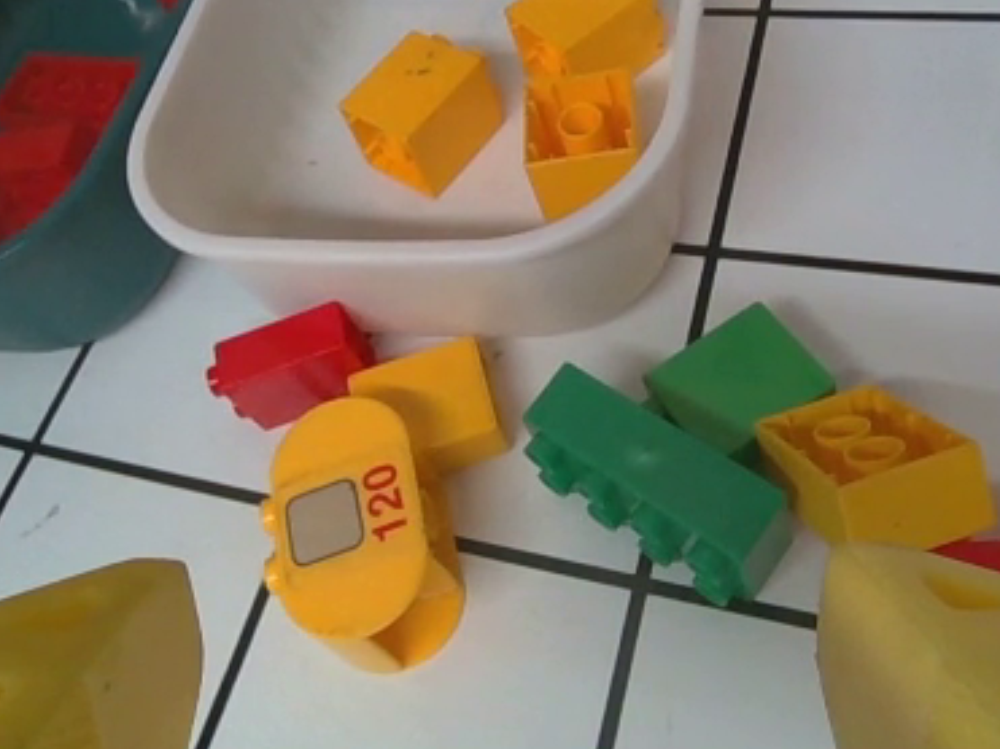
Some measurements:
Query: To get the long green brick near (656, 478) over to the red brick near (292, 362), would it have to go right or left in the image?
Result: Left.
Query: If the red brick near (292, 362) had to go to where the white tray near (400, 276) is, what would the move be in the camera's left/right, up/down and forward/back directions?
Result: 31 millimetres to the right, 25 millimetres up and 20 millimetres back.
Query: Assuming the gripper stays put, which way should the yellow brick near (871, 464) be moved to align with it? Answer left or right.
Result: Left.
Query: Up or down: where is the white tray near (400, 276) in the image relative to the long green brick near (656, 478)?
Result: Up.
Query: Vertical direction only, in the image: which way is the white tray near (400, 276) from the yellow brick near (871, 464), up or down?
Result: Up.
